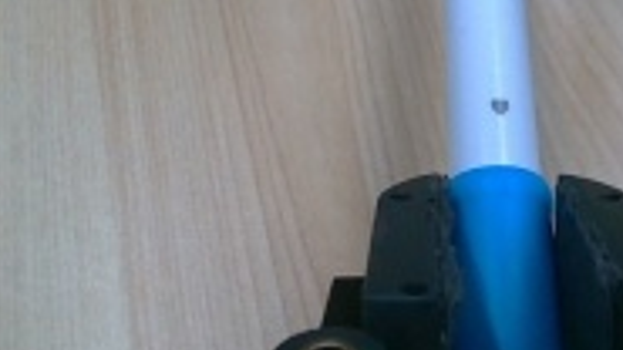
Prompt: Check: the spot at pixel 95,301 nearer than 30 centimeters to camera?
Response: Yes.

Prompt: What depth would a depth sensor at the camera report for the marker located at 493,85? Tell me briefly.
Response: Looks like 11.3 centimeters.

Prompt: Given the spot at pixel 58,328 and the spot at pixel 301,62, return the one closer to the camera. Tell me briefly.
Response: the spot at pixel 58,328

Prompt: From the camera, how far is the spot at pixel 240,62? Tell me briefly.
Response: Depth: 16.5 centimeters.

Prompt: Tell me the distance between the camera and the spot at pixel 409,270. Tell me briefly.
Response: 7.8 centimeters from the camera.

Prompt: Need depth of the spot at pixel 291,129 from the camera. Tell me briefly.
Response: Close to 15.5 centimeters.

